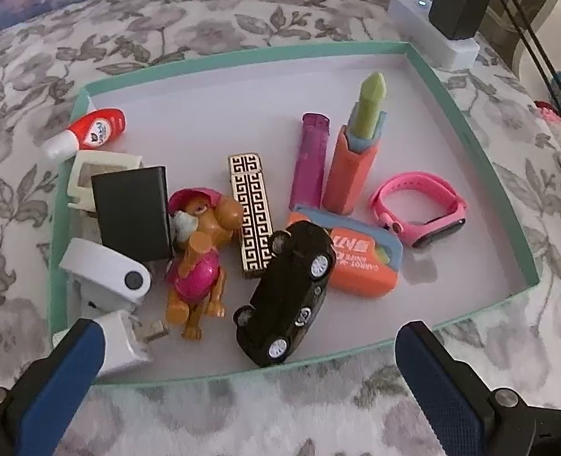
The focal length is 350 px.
Which object has the greater depth, the surface at column 240, row 35 or the surface at column 469, row 136? -> the surface at column 240, row 35
Nearer to camera: the surface at column 196, row 90, or the surface at column 139, row 275? -> the surface at column 139, row 275
How far into the scene is the surface at column 405, row 79, counting from the camera? -> 0.287 metres
Distance of the surface at column 524, row 120 from camera < 0.1 metres? (yes/no) -> no
